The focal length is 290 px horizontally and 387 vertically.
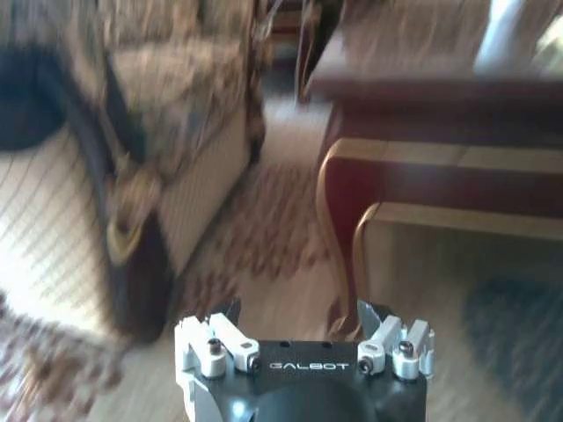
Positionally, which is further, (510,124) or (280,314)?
(280,314)

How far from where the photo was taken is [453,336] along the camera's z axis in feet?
2.48

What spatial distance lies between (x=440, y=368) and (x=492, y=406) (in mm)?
110

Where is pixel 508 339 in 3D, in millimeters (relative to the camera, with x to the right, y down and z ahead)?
(583, 249, 736)

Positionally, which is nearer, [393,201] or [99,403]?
[393,201]

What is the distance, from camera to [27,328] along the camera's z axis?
2.887 feet

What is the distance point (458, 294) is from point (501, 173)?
0.46 meters

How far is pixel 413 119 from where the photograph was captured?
468 mm

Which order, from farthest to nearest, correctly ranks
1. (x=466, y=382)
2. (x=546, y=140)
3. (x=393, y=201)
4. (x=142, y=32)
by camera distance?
(x=142, y=32) > (x=466, y=382) > (x=393, y=201) > (x=546, y=140)

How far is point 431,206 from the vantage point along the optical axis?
53.8 centimetres

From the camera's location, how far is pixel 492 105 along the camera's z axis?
1.365 ft

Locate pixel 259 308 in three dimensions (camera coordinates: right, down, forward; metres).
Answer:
(-0.075, 0.215, 0.859)

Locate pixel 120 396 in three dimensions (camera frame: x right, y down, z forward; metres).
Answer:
(-0.393, 0.332, 0.686)

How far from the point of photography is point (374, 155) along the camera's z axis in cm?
52.5

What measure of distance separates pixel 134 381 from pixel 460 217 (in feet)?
2.59

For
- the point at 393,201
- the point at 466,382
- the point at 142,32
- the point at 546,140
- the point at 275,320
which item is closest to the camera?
the point at 546,140

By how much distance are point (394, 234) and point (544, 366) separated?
1.383 feet

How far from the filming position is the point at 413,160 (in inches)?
20.11

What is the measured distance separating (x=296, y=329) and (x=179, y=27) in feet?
3.14

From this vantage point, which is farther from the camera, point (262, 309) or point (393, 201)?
point (262, 309)

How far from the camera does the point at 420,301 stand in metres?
0.84

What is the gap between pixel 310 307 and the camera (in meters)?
0.85

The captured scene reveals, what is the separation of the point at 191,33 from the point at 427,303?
1104mm
